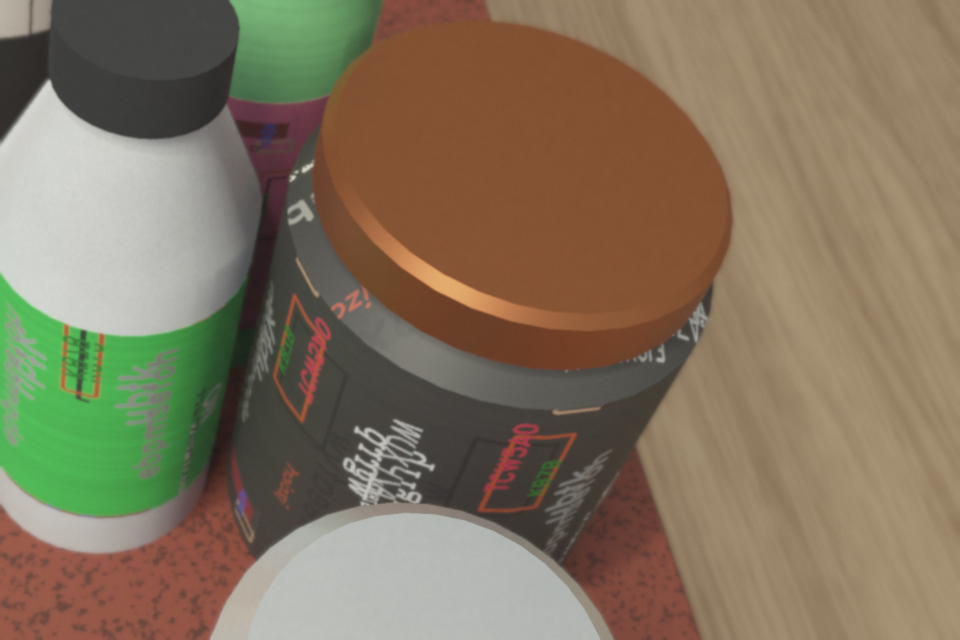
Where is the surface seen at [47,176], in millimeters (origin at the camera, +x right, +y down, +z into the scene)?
(-73, -24, 240)

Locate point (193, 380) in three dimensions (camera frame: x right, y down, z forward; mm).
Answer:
(-56, 12, 278)

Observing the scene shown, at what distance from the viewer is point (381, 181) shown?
24.3cm

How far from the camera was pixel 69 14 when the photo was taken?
0.227 metres

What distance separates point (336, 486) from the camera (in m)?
0.277

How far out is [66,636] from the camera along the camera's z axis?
11.85 inches

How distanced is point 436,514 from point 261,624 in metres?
0.028

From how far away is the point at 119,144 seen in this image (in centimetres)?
23.5

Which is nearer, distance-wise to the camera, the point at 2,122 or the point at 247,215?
the point at 247,215

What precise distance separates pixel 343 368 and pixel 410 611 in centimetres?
8.7

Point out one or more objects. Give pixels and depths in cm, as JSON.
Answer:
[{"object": "jar", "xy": [476, 286], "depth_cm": 23.4}]

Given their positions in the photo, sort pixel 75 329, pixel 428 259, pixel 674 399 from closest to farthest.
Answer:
pixel 428 259 < pixel 75 329 < pixel 674 399

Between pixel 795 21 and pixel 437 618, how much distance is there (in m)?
1.613

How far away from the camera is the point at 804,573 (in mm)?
1185

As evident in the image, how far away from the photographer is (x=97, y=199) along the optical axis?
0.784ft

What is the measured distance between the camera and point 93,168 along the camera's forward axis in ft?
0.777

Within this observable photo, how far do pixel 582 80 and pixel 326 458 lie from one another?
8.8 cm

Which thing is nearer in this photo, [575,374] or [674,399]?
[575,374]
